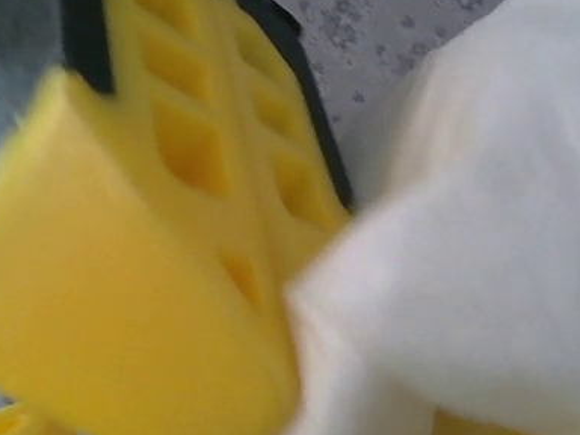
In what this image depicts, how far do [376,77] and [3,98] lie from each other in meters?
0.544

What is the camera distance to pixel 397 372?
0.066 metres

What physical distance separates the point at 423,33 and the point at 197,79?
1.697 ft

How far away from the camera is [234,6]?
0.091 metres

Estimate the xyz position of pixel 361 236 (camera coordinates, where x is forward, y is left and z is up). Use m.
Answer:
(0.074, -0.009, -0.002)

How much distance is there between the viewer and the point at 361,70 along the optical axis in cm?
56.8

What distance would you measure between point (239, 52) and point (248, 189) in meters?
0.027

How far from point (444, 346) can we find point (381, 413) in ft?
0.037

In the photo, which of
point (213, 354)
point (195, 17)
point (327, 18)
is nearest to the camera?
point (213, 354)

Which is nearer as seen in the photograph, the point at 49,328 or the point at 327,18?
the point at 49,328

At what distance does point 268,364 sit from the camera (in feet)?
0.183

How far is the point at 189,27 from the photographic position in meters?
0.076

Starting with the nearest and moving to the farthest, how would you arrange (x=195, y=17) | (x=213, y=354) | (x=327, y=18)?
(x=213, y=354) → (x=195, y=17) → (x=327, y=18)

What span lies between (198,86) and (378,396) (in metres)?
0.041

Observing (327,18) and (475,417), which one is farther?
(327,18)

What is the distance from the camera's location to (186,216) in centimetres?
5.5

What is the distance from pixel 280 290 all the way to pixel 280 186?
2.1 cm

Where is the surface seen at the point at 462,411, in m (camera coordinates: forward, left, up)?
(0.076, -0.022, -0.024)

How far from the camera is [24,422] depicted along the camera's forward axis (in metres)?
0.079

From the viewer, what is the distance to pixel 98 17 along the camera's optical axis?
2.36 inches

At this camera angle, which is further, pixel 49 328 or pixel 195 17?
pixel 195 17

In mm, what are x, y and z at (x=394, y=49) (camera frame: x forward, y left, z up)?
(555, -98, 158)

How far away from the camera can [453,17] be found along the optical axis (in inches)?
21.16
